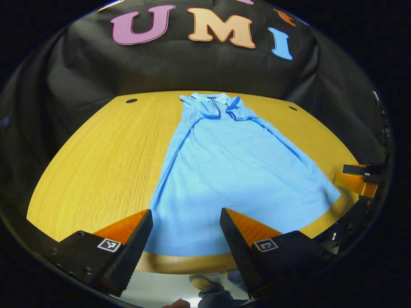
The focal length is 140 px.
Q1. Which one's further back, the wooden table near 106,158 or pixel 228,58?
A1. pixel 228,58

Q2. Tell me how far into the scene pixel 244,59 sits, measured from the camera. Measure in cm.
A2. roughly 50.0 centimeters

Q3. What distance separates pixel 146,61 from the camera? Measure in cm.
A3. roughly 45.1 centimeters

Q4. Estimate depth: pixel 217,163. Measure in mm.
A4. roughly 253 millimeters

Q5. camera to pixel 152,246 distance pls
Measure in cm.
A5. roughly 12.9 centimeters

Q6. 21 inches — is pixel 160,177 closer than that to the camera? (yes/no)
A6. yes

